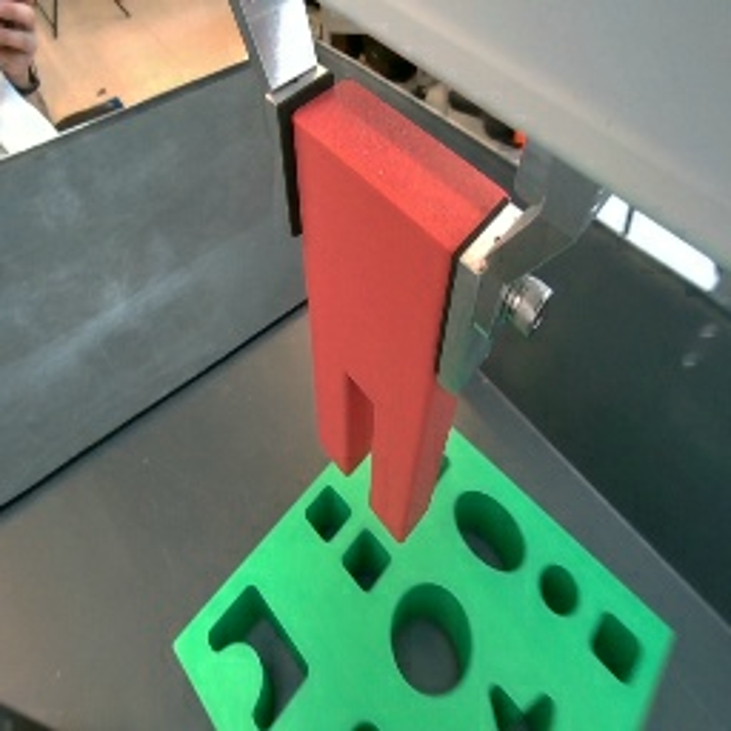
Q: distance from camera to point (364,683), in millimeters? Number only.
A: 272
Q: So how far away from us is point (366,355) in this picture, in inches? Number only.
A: 6.4
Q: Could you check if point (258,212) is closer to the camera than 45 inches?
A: Yes
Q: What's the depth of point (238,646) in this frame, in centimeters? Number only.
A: 28.4
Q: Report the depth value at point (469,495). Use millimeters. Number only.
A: 341
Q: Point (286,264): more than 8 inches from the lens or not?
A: Yes
